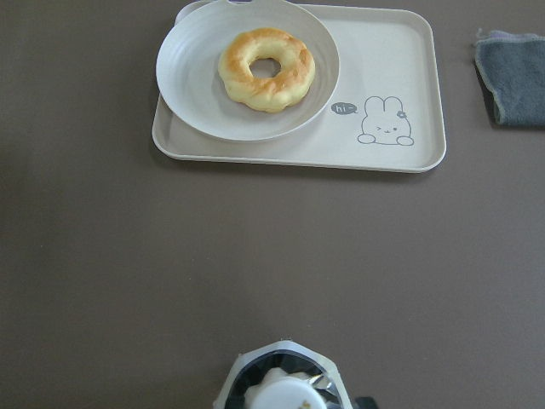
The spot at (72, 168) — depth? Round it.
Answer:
About 41cm
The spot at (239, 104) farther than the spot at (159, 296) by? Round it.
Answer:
About 7cm
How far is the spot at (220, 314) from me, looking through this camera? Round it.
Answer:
About 35cm
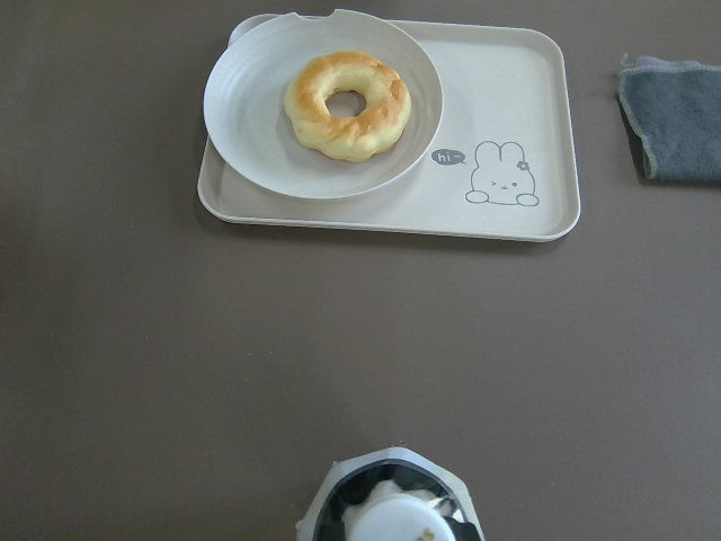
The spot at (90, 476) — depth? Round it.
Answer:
About 34cm
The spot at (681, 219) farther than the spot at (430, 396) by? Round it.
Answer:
About 6cm
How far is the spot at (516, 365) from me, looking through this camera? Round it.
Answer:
About 38cm
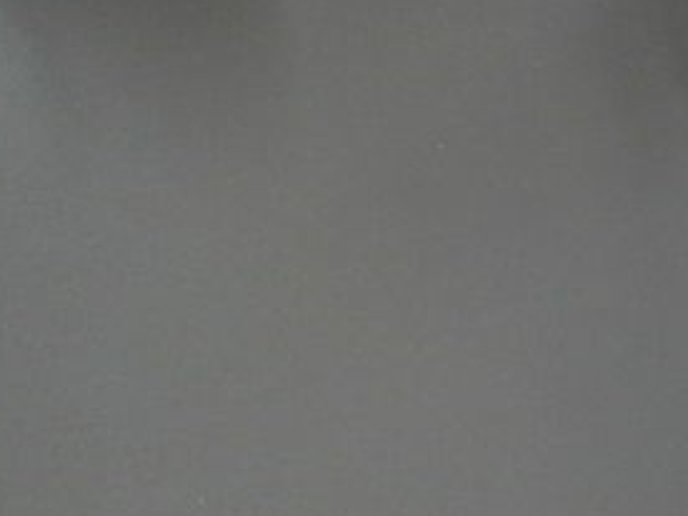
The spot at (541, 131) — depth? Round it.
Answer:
About 42cm
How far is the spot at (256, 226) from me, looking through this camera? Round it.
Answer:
About 43cm
